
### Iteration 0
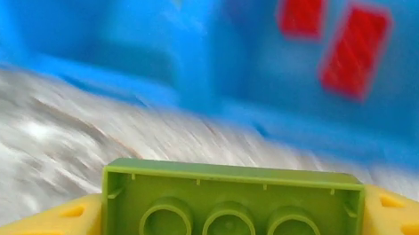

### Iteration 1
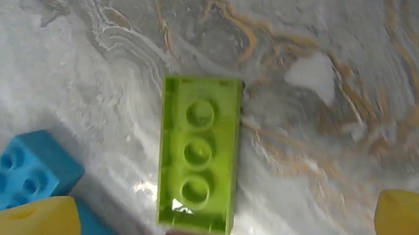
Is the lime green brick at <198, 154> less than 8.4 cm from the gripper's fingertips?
Yes.

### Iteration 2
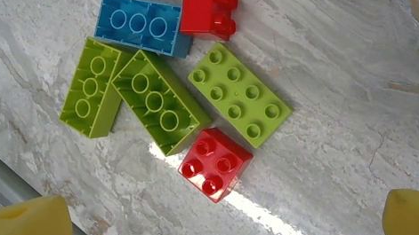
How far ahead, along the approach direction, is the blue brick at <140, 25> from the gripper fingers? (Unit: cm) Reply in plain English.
Moving straight along its axis, the tool tip reaches the level of the blue brick at <140, 25> after 15.5 cm.
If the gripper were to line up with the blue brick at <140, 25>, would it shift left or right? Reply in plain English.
In this image, the blue brick at <140, 25> sits on the gripper's left.

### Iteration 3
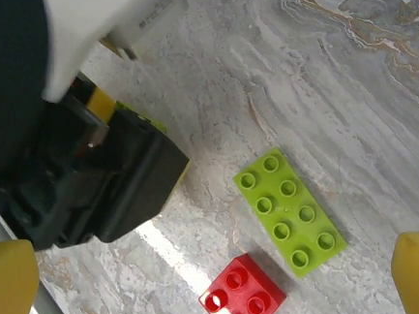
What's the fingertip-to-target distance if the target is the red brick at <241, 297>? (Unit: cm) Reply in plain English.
Right now, the red brick at <241, 297> is 11.8 cm from the gripper tips.
